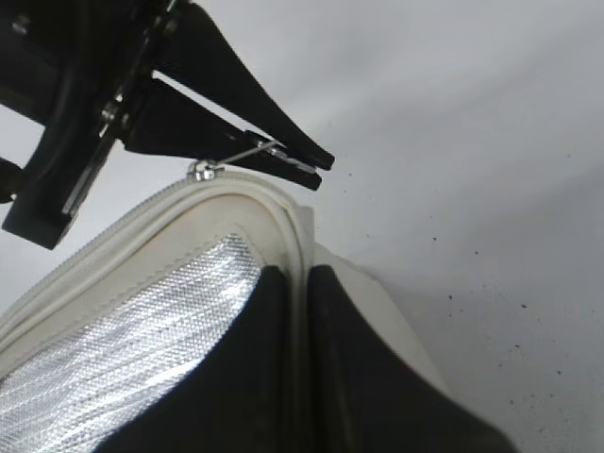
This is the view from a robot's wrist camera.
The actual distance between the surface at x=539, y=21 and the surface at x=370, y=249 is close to 13.5 cm.
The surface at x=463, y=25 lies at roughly 23.8 cm from the camera.
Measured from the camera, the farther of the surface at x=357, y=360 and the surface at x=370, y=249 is the surface at x=370, y=249.
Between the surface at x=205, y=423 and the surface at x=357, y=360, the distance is 2.7 cm.
